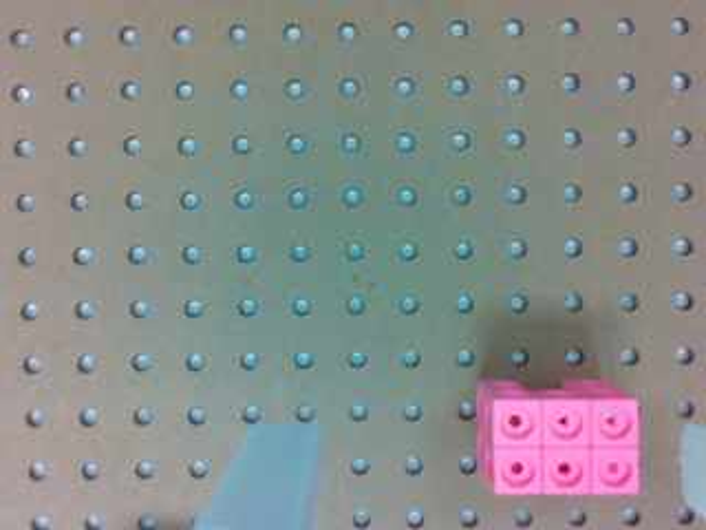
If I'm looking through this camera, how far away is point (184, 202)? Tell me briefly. About 40.3 centimeters from the camera.
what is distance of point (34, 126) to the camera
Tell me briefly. The depth is 40.3 centimeters.
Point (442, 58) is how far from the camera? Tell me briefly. 39.9 centimeters from the camera.
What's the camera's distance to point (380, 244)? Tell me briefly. Roughly 40.1 centimeters from the viewpoint.
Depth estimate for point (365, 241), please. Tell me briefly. 40.1 centimeters from the camera.
